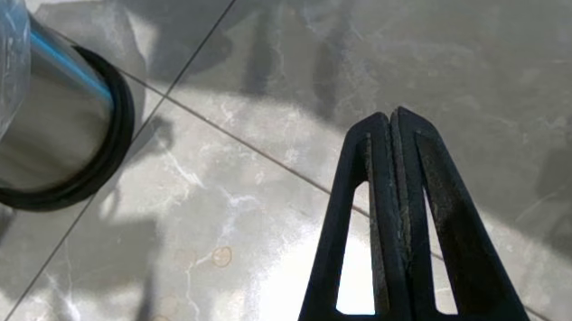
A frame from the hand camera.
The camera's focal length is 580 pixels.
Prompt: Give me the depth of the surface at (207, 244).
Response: 70.7 centimeters

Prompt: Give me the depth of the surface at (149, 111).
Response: 76.9 centimeters

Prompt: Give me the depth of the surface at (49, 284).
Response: 73.3 centimeters

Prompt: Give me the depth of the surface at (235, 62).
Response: 76.4 centimeters

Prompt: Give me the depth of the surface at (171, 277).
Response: 70.6 centimeters

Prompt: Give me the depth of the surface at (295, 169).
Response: 71.1 centimeters

